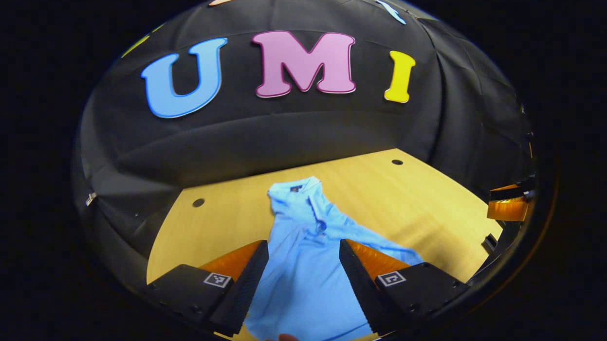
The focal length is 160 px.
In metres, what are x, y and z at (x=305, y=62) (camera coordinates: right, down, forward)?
(0.006, -0.372, 0.365)

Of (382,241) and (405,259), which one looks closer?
(405,259)

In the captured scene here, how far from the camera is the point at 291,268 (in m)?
0.243

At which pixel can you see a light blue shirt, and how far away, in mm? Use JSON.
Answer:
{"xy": [304, 247], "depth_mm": 290}

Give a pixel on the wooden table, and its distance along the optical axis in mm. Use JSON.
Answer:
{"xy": [421, 203], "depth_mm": 371}

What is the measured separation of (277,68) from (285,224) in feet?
1.598

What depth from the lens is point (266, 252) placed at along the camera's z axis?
0.415 ft

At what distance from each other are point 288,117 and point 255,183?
0.298 meters

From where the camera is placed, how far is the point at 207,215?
0.409 m

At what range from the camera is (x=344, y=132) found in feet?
1.889

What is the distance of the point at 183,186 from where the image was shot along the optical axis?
0.522m

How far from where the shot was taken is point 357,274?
0.082m

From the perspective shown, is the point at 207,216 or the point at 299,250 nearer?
the point at 299,250

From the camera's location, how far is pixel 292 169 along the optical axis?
637 mm

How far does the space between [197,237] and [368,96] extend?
77.7cm

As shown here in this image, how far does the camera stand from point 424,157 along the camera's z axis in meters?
0.790

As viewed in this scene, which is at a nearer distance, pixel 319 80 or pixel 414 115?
pixel 319 80

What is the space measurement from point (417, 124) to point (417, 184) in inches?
18.23

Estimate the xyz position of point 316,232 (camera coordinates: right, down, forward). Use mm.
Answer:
(28, 155, 320)
